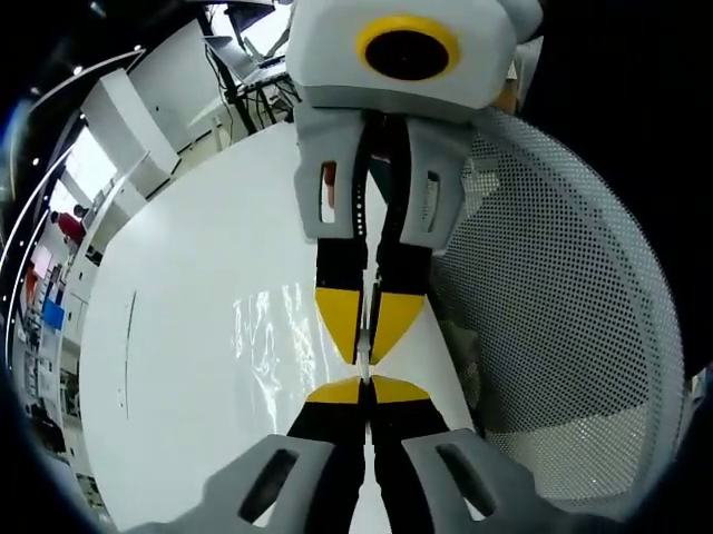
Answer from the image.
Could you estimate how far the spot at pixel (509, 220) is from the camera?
around 0.172 metres

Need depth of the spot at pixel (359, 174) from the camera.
around 0.113 metres

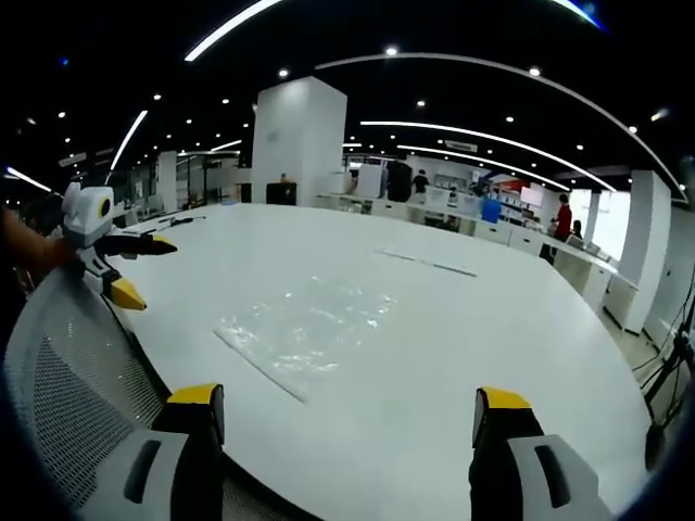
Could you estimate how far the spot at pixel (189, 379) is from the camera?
around 0.189 metres

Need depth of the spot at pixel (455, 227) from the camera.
around 4.136 metres

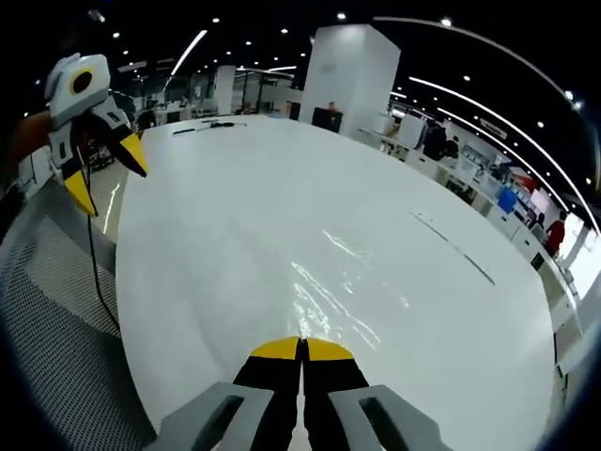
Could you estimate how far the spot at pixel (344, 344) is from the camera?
around 0.175 metres

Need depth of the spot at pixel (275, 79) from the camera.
around 4.226 metres

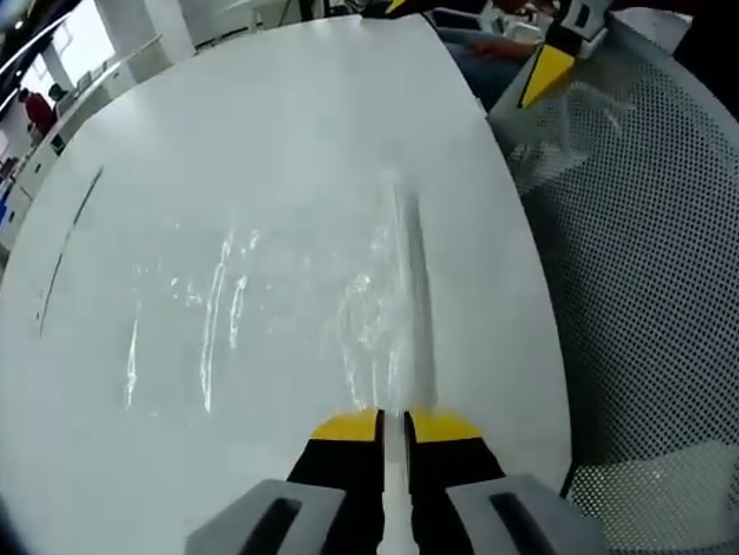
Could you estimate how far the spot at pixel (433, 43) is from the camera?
around 0.359 metres

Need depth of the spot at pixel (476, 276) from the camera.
around 0.182 metres

